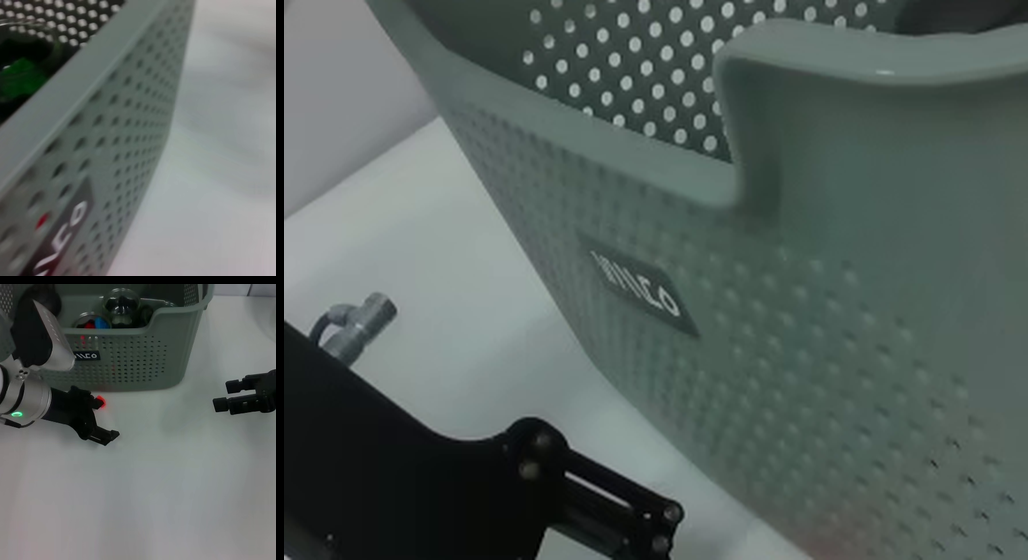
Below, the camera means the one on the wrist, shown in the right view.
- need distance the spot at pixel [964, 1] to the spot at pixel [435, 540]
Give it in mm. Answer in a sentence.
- The vector from the spot at pixel [964, 1] to the spot at pixel [435, 540] has a length of 295 mm.
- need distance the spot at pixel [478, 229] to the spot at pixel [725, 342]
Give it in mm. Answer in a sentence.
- The vector from the spot at pixel [478, 229] to the spot at pixel [725, 342] has a length of 353 mm.
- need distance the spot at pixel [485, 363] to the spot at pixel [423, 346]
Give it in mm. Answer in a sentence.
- The vector from the spot at pixel [485, 363] to the spot at pixel [423, 346] has a length of 45 mm.
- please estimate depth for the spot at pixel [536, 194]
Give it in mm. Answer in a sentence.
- The spot at pixel [536, 194] has a depth from the camera of 392 mm.
